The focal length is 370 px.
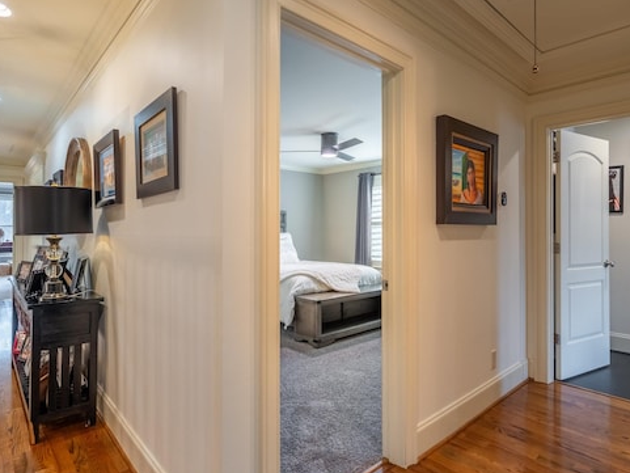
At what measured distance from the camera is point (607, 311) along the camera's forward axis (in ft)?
12.0

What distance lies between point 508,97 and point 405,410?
7.95 feet

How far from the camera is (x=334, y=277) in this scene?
4538mm

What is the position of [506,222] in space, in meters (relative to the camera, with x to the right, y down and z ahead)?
(1.41, -0.11, 2.92)

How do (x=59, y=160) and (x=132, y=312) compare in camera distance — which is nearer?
(x=132, y=312)

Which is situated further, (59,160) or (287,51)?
(59,160)

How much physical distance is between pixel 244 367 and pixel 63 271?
6.09ft

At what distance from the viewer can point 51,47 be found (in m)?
2.32

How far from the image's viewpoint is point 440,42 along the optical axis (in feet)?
7.32

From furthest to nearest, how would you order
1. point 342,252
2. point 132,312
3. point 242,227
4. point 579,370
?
point 342,252 > point 579,370 > point 132,312 > point 242,227

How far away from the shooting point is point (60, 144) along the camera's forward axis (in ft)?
11.2

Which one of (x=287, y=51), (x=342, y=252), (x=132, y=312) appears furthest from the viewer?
(x=342, y=252)

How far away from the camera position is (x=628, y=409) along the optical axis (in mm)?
2797

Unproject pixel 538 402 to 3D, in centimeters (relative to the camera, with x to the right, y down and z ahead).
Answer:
(157, 117, 284)

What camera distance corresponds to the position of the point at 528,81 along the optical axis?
3134 millimetres

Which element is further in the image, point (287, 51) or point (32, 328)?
point (287, 51)

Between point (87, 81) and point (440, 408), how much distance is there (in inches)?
129

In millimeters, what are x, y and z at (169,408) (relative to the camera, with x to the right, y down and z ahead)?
(-637, 744, 1563)

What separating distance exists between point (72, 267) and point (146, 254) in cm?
175

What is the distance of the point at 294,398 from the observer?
8.97ft

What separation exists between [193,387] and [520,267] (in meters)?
2.73

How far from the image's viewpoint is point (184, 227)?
1.44 m

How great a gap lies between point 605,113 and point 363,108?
1945 mm
